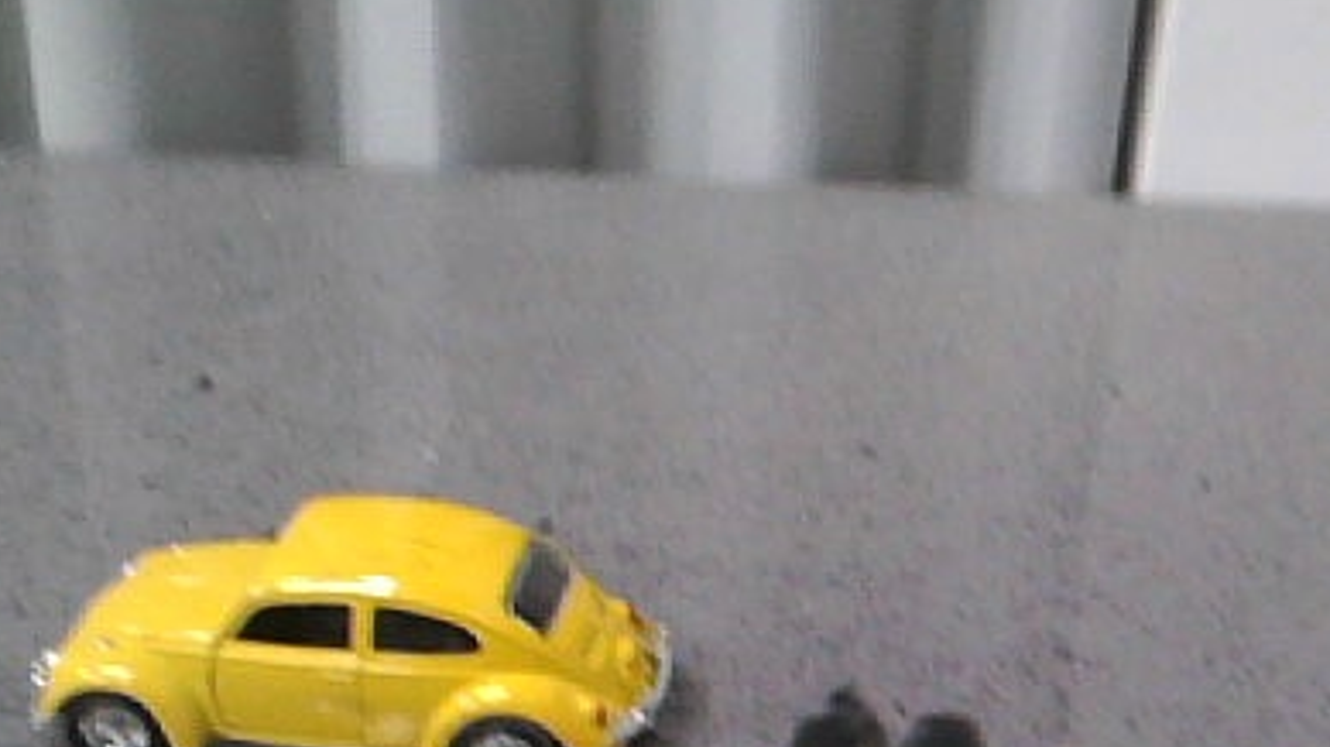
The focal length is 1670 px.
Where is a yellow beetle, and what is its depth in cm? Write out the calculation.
Pixel: (402, 625)
Edges: (80, 620), (668, 662)
Size in pixels = √((668 - 80)² + (662 - 620)²) = 589 px
True size ≈ 10.6 cm
Distance = focal length · true size / size in pixels = 1670 · 10.6 / 589 = 30.1 cm
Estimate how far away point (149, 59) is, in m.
0.641
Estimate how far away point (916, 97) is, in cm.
68.5
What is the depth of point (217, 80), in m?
0.658
